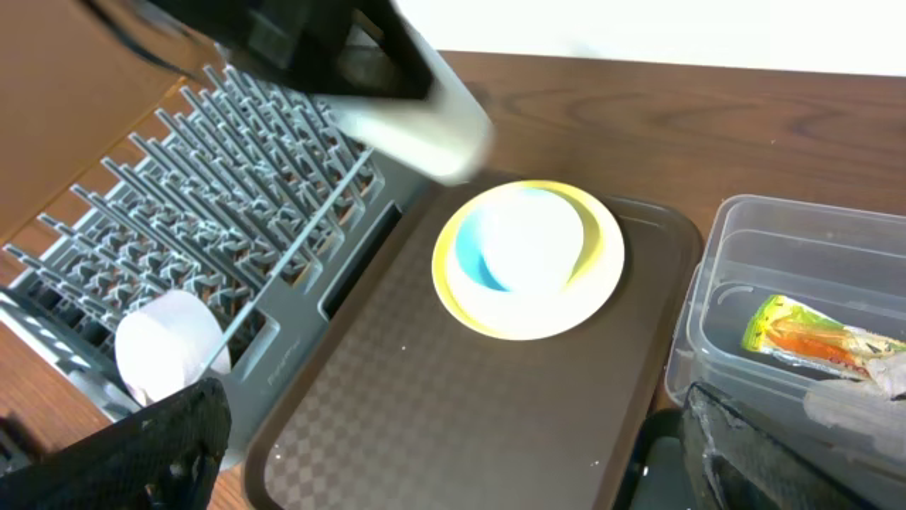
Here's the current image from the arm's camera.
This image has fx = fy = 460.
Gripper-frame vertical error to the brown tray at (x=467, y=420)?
21.8 cm down
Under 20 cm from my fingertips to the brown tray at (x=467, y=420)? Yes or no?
No
